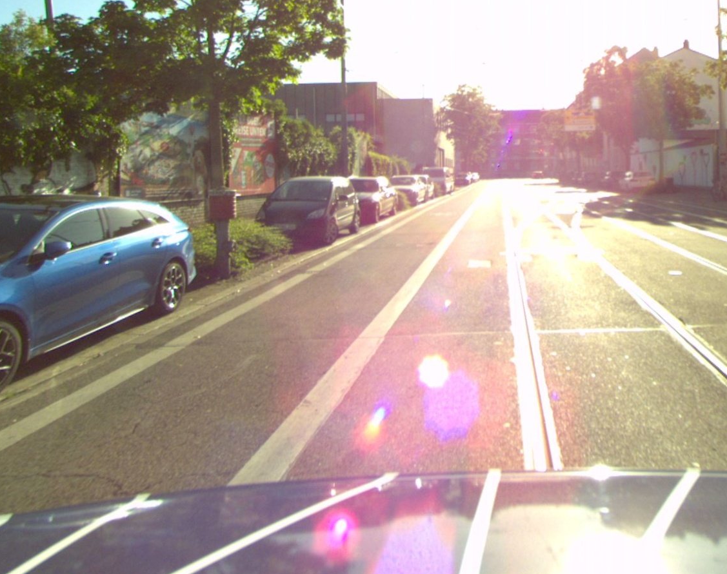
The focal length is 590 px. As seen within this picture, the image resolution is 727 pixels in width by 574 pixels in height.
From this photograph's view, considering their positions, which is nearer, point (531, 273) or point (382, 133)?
point (531, 273)

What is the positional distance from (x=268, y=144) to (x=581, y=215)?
10.9 meters

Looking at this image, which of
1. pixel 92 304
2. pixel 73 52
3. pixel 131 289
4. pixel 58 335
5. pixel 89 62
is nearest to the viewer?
pixel 58 335

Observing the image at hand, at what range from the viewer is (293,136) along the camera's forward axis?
71.0 feet

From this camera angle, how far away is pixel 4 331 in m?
5.40

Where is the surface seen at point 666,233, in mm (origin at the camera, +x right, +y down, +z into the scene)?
(7595, -1206, 13512)

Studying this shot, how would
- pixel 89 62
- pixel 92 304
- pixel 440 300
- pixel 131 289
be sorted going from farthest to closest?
1. pixel 89 62
2. pixel 440 300
3. pixel 131 289
4. pixel 92 304

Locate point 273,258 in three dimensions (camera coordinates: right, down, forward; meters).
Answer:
(-1.51, -0.58, 11.56)

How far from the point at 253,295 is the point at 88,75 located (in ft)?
12.6

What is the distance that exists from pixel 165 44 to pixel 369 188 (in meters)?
11.2

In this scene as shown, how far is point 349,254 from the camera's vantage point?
13.0m

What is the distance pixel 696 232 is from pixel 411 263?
800 cm

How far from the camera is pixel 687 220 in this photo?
53.7 ft

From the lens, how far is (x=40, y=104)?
35.2ft

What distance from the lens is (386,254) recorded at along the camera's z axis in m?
12.6

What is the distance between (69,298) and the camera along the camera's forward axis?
19.9 ft

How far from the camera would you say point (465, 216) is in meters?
20.9

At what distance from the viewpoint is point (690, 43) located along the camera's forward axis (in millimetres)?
48036

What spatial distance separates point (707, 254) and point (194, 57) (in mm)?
9858

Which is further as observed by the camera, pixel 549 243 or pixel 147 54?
pixel 549 243

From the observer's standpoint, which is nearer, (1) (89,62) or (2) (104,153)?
(1) (89,62)

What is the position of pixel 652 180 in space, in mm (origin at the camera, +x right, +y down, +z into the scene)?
(18945, -6636, 34949)

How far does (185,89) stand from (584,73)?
125 feet
